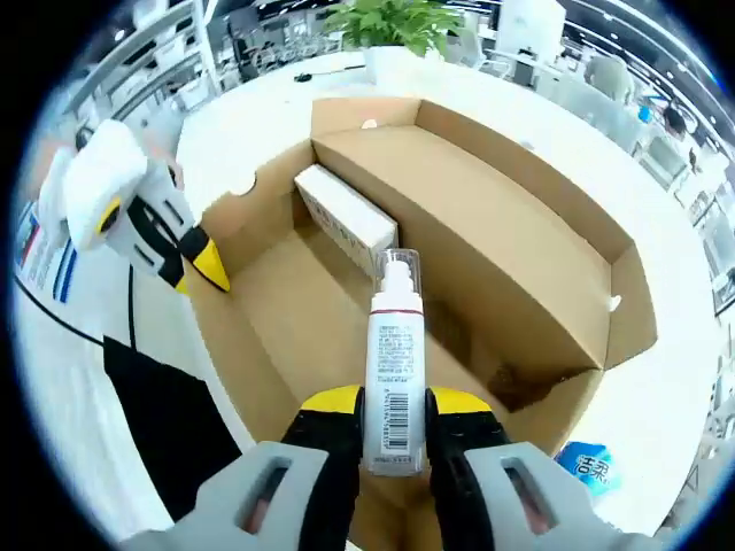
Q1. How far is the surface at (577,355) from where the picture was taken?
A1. 3.9 inches

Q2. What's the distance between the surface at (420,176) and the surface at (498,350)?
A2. 5.8 inches

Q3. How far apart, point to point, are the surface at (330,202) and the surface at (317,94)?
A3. 23.7 inches

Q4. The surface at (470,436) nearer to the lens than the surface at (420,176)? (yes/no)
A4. yes

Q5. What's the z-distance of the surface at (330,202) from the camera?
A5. 7.3 inches

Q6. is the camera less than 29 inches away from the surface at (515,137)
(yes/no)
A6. yes

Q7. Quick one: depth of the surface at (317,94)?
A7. 20.7 inches

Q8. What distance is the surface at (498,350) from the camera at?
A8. 6.7 inches

